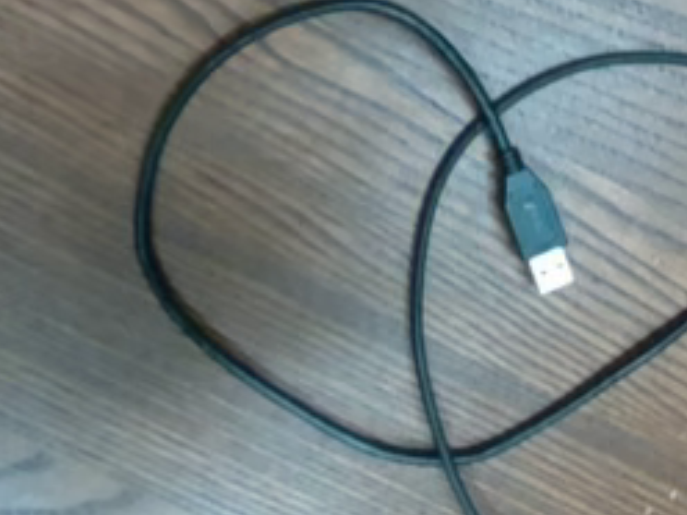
**Question:** Tell me the distance from the camera to the surface at <677, 408>. Report lengths in inches.
**Answer:** 12.2

**Question:** I want to know how far the surface at <583, 23> is from the surface at <400, 419>. Report lengths in inches.
**Answer:** 5.6

**Question:** Can you tell how far the surface at <583, 23> is from the camera (inches)?
**Answer:** 11.1

**Question:** I want to know how far the surface at <92, 425> is from the camera. Report lengths in inches.
**Answer:** 11.8

**Question:** What's the depth to the surface at <23, 247> (inches)?
**Answer:** 11.2

